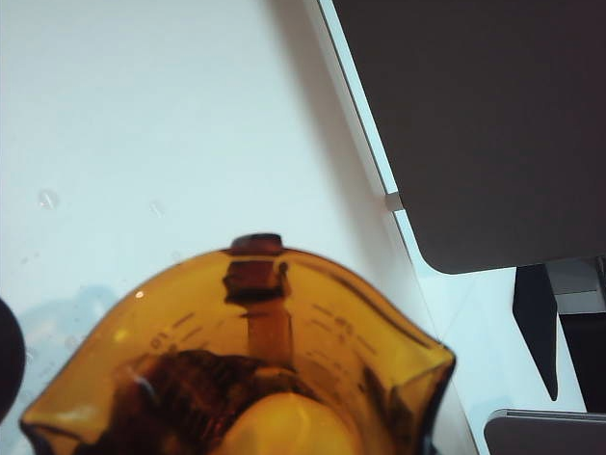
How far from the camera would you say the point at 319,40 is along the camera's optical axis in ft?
1.616

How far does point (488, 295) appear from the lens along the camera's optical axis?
2.542 feet

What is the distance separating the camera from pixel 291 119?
42.2 cm

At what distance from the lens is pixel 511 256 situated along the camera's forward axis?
47.1cm

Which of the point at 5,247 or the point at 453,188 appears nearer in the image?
the point at 5,247

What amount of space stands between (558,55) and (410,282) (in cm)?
29.1

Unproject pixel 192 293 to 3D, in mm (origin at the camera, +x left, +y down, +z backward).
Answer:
(20, 12, -80)

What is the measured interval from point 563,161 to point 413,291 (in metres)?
0.226

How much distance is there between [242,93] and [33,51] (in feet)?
0.534

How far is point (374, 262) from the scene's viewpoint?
0.489 meters

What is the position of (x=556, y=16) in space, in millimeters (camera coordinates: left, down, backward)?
(-219, -182, -374)

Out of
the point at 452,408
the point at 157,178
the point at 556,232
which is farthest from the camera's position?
the point at 452,408

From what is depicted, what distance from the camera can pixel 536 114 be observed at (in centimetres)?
40.9

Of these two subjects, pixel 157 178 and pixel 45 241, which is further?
pixel 157 178

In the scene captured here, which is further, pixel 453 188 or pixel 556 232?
pixel 453 188

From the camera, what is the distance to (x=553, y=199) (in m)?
0.427

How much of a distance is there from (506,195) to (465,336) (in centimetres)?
28.3

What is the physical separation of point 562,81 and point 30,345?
445mm

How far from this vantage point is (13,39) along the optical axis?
9.36 inches

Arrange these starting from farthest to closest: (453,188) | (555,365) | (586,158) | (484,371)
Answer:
(555,365), (484,371), (453,188), (586,158)

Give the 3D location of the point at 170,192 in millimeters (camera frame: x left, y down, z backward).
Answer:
(89, -24, -296)

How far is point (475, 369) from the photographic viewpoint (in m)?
0.656

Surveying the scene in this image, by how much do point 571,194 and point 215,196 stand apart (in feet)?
1.096
